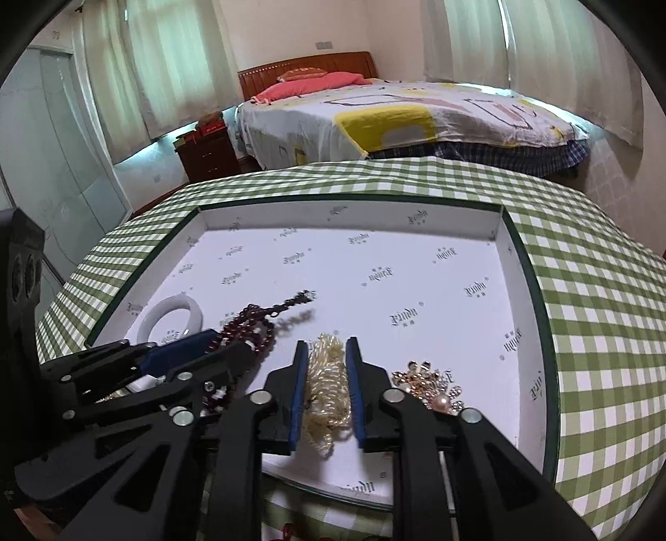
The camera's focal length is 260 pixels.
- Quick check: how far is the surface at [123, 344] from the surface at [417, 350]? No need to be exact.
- 7 inches
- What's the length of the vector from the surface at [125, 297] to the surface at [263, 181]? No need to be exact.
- 11 inches
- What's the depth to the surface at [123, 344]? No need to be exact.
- 5 inches
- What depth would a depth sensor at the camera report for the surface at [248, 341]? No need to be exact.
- 6 inches
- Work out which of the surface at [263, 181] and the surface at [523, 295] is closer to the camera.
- The surface at [523, 295]
